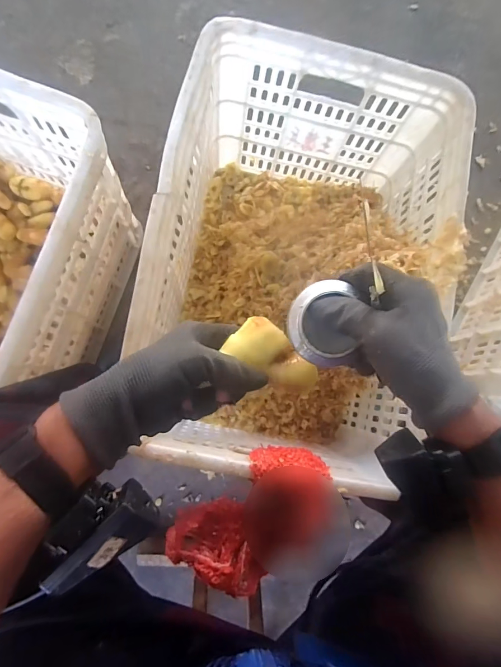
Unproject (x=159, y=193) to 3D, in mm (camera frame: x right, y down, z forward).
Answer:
(-102, -155, 416)

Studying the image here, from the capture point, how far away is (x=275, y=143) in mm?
637

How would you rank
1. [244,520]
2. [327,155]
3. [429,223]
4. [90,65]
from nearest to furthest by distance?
[244,520], [429,223], [327,155], [90,65]

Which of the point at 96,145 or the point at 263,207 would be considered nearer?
the point at 96,145

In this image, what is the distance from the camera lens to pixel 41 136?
492 millimetres

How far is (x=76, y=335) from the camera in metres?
0.56

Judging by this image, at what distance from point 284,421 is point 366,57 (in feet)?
1.76

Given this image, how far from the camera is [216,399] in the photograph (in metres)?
0.28

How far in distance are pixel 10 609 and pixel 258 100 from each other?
25.14 inches

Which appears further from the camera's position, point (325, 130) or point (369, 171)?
point (369, 171)

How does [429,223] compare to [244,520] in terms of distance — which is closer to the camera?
[244,520]

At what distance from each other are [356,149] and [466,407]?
1.709ft

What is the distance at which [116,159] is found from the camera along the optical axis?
71.8cm

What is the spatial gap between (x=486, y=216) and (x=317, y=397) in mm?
543

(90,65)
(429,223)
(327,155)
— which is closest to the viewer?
(429,223)

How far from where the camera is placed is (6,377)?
1.260 ft

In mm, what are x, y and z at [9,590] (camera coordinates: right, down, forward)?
(-145, 155, 217)

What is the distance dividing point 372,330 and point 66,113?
1.411 feet

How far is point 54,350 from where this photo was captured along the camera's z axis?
0.49m

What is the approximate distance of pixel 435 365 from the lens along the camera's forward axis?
23.3cm

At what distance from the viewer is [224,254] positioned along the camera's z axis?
67.3 centimetres

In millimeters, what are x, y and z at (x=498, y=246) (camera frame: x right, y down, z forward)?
(507, -176, 761)

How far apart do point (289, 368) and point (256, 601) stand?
0.45 meters
